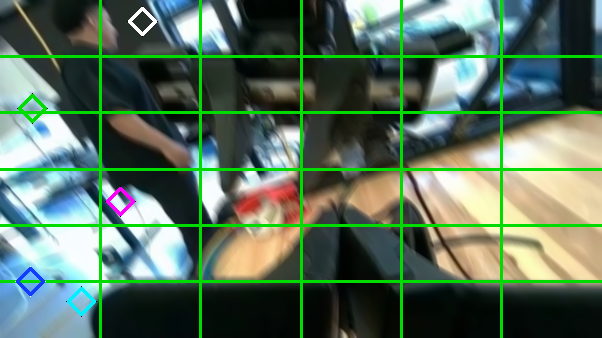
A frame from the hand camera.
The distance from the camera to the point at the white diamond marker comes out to 2.82 meters.
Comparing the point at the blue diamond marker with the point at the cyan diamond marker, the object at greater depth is the point at the blue diamond marker.
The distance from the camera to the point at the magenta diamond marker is 3.17 meters.
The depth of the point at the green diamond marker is 2.93 meters.
